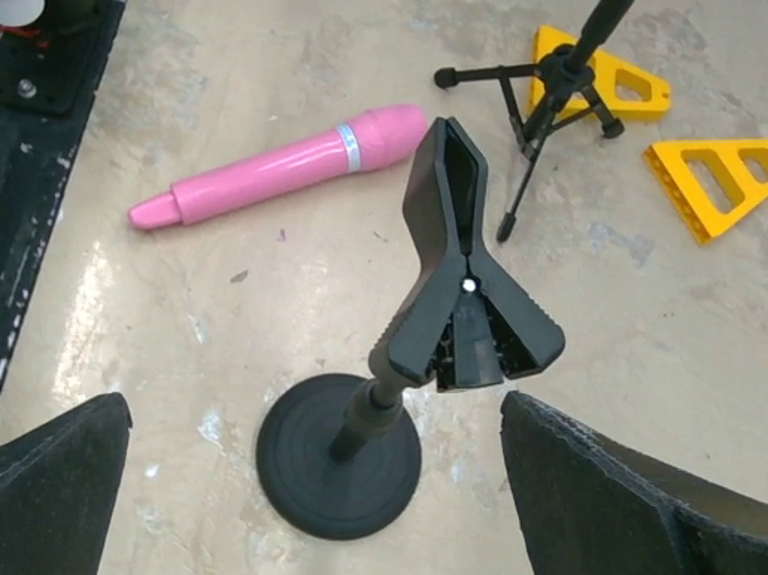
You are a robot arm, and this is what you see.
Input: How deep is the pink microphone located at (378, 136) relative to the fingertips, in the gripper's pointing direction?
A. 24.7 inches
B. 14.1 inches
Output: B
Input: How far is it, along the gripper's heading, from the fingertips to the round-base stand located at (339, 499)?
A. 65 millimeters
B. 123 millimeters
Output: B
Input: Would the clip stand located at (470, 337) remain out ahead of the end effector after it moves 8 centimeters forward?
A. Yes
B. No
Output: B
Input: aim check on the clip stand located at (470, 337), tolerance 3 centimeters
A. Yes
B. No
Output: B
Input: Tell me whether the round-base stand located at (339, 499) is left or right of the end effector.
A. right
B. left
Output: A
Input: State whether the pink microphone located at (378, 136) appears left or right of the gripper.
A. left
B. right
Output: B
